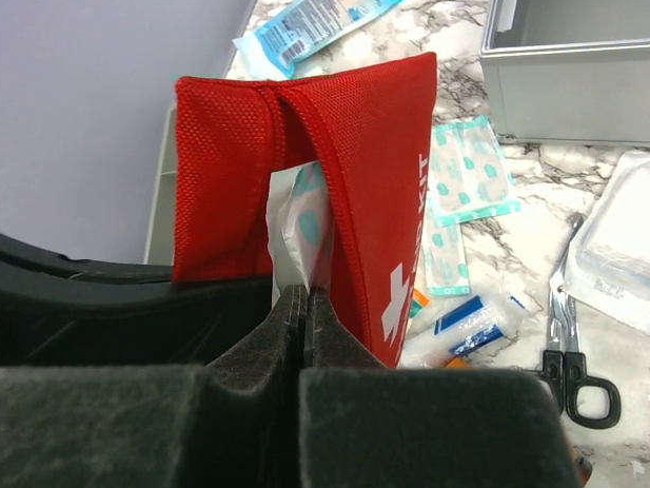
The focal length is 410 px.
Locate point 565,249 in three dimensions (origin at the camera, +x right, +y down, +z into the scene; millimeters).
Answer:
(174, 4, 298)

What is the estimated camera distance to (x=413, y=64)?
6.83 inches

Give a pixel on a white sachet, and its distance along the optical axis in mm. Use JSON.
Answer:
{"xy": [298, 226], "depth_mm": 130}

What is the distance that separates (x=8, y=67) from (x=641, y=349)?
54.7 cm

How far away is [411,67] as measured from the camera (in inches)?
6.72

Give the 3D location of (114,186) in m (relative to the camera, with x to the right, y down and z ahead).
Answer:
(-0.243, -0.067, 0.474)

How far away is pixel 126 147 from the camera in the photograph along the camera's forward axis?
1.554 ft

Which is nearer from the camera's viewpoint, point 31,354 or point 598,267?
point 31,354

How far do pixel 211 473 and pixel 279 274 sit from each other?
0.331ft

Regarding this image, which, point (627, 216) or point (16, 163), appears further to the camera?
point (16, 163)

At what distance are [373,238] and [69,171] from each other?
0.408 metres

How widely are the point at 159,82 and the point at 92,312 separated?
0.451 m

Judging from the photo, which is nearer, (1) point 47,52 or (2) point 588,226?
(2) point 588,226

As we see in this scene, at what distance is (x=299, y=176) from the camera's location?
0.418 ft

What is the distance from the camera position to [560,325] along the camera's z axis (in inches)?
11.38

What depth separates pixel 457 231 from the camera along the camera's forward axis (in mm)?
333

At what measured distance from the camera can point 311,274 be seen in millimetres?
139

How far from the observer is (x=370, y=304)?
155 mm
